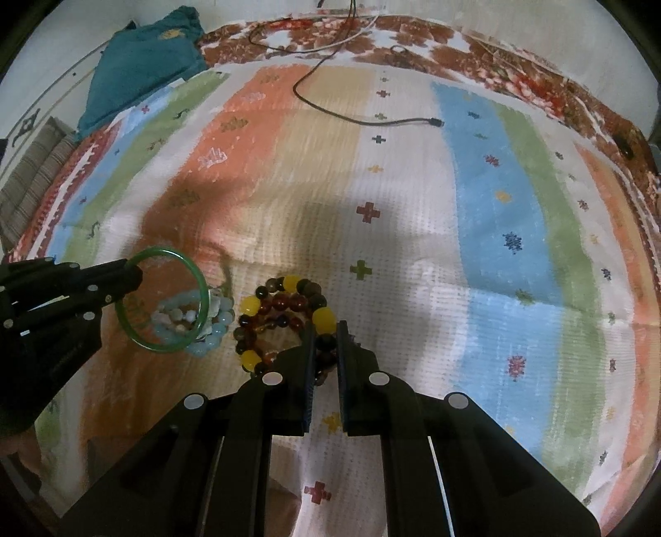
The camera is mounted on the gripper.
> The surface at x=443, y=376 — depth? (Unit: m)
Approximately 0.154 m.
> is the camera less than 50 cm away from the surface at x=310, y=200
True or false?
True
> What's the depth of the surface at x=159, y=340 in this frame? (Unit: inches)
Looks like 6.8 in.
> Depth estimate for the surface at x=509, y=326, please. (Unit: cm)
That's 16.2 cm.
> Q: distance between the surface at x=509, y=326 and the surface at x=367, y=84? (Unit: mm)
I'd say 374 mm.
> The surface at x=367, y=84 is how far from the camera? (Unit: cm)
I'd say 31.4 cm.
